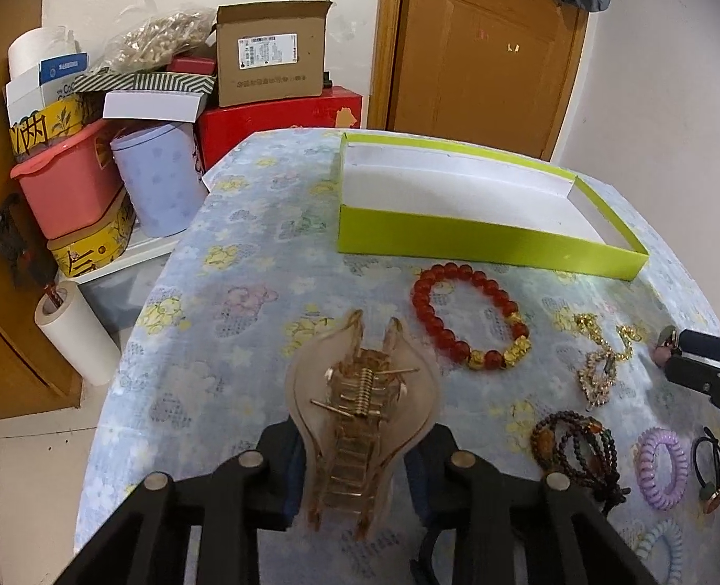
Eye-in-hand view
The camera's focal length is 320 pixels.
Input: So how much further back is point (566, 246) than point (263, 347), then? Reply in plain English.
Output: The extra depth of point (566, 246) over point (263, 347) is 51 millimetres.
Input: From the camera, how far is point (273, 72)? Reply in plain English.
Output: The depth of point (273, 72) is 585 millimetres.
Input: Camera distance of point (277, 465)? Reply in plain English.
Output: From where the picture was taken, point (277, 465) is about 75 millimetres away.
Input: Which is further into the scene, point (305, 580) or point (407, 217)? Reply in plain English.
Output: In this photo, of point (305, 580) and point (407, 217), the more distant one is point (407, 217).
